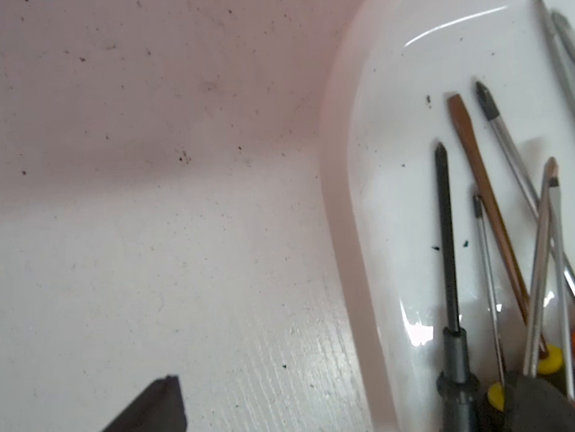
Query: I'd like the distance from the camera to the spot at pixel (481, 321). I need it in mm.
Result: 158 mm
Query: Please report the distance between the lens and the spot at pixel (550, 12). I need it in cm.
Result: 12.5 cm
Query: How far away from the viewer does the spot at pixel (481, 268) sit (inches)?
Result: 6.0 in
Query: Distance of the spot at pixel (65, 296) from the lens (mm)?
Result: 165 mm
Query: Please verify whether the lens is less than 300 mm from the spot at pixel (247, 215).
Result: Yes
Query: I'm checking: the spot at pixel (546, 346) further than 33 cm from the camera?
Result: No
